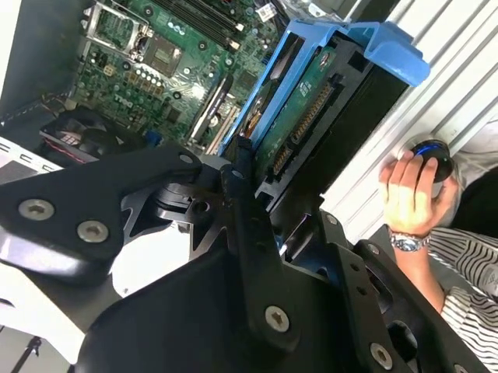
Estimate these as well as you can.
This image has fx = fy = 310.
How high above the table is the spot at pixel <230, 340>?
roughly 41.4 centimeters
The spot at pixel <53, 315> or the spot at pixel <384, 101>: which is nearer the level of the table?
the spot at pixel <384, 101>
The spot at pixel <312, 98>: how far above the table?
roughly 33.5 centimeters
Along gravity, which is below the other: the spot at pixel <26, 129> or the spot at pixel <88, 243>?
the spot at pixel <26, 129>
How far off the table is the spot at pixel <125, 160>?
roughly 36.8 centimeters
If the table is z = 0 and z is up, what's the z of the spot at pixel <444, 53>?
roughly 0.0 centimeters
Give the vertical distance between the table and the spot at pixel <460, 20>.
roughly 0.0 centimeters
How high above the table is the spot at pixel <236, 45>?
roughly 4.1 centimeters
